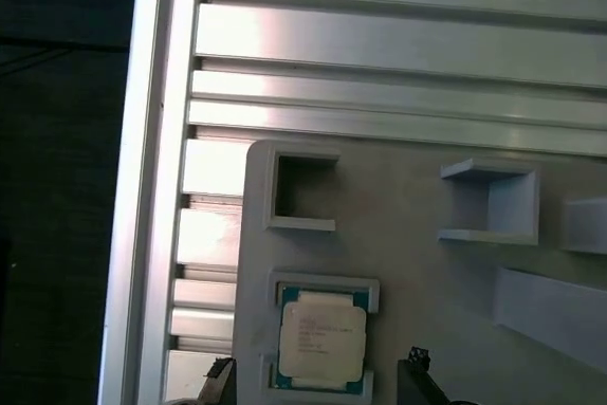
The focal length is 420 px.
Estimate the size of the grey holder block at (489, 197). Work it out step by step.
Physical size ~ 3.8 cm
Edge pixels: (487, 241), (491, 160)
Size in the image = sqrt((491 - 487)**2 + (241 - 160)**2) = 81 px
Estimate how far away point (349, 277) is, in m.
0.22
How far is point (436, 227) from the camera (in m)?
0.23
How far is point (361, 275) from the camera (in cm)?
22.9
